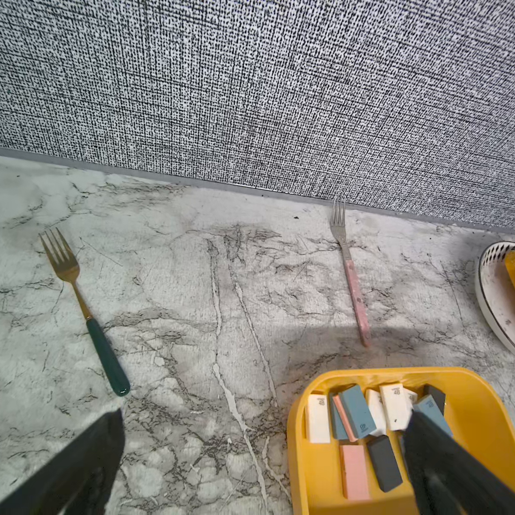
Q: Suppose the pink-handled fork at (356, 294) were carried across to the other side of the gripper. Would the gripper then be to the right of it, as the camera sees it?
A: yes
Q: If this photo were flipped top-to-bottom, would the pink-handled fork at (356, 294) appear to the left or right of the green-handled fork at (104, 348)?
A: right
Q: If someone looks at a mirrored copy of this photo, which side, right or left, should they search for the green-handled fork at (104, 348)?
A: right
